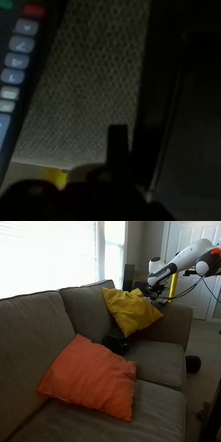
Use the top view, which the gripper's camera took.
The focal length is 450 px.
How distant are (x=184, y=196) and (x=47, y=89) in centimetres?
9.0

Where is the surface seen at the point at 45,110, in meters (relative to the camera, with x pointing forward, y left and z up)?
(0.219, 0.032, 0.000)

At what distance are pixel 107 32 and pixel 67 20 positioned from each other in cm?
1.7

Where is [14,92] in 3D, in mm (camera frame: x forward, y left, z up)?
(173, 37, 7)

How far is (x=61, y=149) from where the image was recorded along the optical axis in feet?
0.813

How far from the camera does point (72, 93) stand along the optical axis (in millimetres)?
210

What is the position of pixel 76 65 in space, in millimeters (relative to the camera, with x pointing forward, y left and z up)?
(198, 15, 20)

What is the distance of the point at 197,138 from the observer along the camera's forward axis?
124mm

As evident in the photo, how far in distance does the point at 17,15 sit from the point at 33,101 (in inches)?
2.91

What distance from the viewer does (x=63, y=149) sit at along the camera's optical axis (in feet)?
0.811

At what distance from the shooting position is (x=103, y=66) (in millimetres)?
198

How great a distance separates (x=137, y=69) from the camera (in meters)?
0.198

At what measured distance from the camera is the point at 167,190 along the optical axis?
0.474ft

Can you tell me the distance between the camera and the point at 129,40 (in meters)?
0.188

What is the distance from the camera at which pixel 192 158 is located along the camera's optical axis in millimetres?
131
